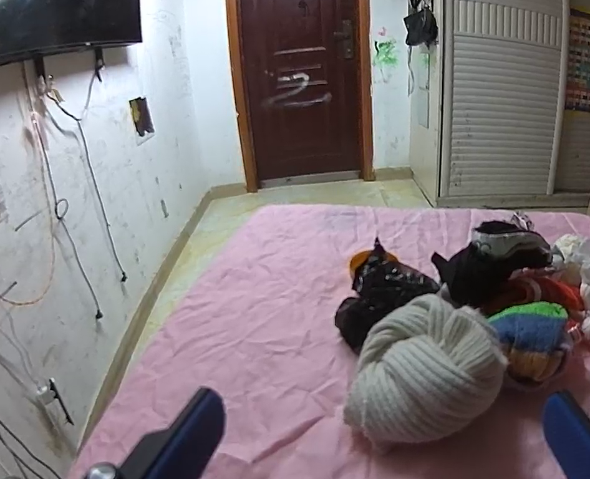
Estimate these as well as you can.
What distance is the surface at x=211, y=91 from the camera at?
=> About 2.43 metres.
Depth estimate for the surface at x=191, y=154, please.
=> About 2.42 metres.
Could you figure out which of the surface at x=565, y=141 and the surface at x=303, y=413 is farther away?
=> The surface at x=565, y=141.
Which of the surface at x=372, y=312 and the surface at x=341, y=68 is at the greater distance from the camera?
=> The surface at x=341, y=68.
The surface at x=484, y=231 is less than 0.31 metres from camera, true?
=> Yes.
